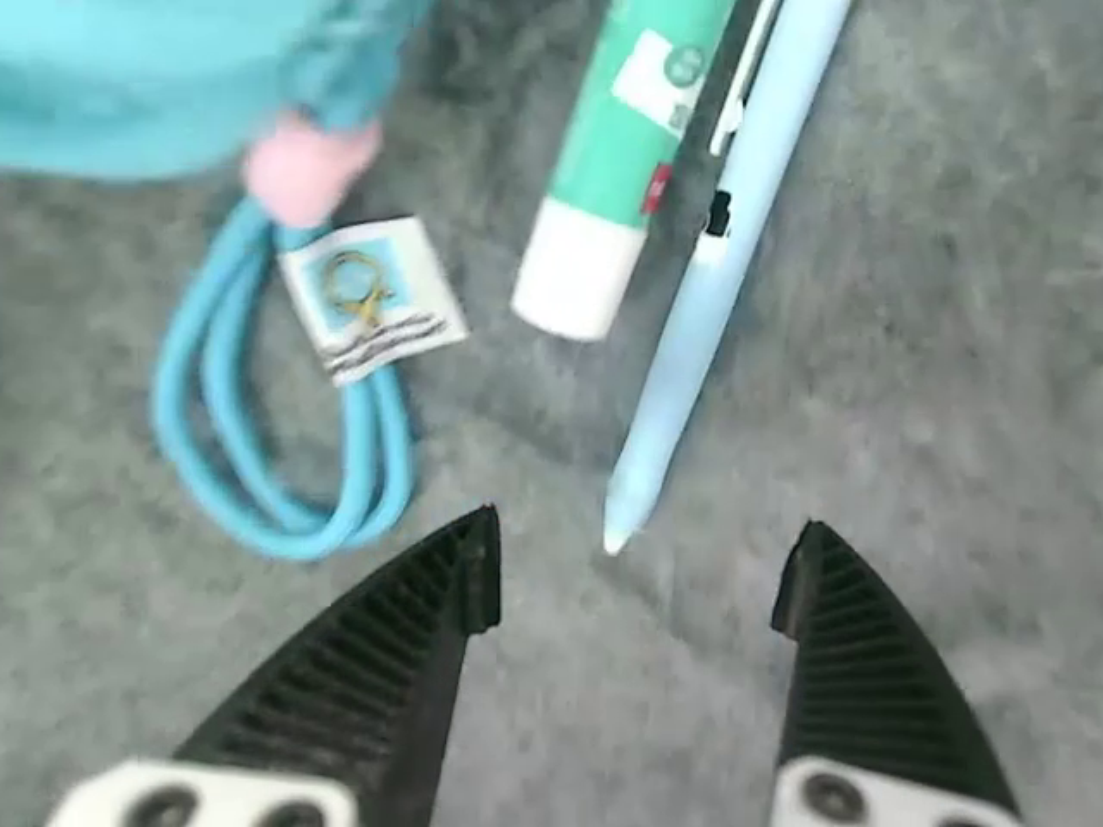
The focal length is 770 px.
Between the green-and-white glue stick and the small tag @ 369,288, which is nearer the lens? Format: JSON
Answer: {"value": "green-and-white glue stick"}
